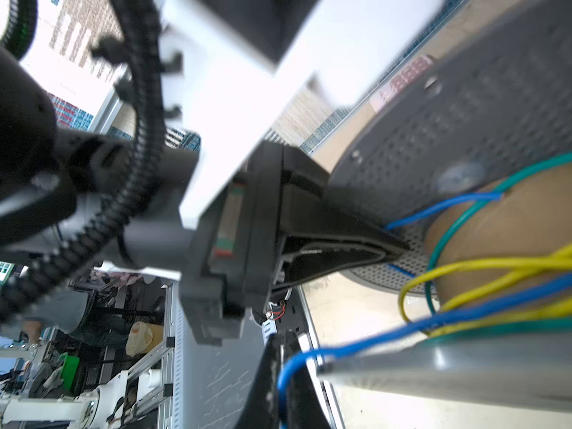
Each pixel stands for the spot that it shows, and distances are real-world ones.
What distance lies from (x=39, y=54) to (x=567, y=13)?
63.5 centimetres

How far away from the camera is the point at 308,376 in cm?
7.1

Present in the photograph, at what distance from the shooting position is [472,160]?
9.0cm

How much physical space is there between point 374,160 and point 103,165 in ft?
0.365

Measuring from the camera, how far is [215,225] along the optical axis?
87mm

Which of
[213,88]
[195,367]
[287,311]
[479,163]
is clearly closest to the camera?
[213,88]

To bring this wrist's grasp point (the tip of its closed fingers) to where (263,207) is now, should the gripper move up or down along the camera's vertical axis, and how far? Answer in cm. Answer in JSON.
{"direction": "up", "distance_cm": 5.2}

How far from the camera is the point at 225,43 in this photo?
0.050 metres

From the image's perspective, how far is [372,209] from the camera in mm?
115

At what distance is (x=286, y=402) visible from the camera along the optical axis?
0.213 ft

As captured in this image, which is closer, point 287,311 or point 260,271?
point 260,271

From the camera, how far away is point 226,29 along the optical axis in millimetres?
48

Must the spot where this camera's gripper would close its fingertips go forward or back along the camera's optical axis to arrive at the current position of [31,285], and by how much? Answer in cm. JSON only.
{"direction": "back", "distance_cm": 2.9}

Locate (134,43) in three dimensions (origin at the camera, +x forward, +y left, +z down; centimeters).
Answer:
(6.2, 3.9, -4.2)

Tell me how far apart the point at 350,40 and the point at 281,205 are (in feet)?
0.188

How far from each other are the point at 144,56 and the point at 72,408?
1114 millimetres

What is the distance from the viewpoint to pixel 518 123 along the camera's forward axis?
7.9 cm

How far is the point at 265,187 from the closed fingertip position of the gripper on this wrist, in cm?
6.0

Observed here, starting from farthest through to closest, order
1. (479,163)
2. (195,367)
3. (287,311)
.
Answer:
1. (195,367)
2. (287,311)
3. (479,163)

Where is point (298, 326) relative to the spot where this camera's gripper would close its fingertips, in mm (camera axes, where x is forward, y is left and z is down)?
(377, -26, 154)

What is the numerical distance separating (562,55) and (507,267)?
61 millimetres

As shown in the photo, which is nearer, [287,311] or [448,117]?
[448,117]

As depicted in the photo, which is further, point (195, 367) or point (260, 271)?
point (195, 367)

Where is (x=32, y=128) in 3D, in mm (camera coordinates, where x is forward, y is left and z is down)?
(78, 84, -27)

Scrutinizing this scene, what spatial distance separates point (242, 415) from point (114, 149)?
0.106 metres

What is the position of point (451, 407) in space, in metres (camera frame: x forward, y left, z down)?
(0.290, -0.196, 0.213)

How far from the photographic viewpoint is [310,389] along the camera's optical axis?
0.067 m
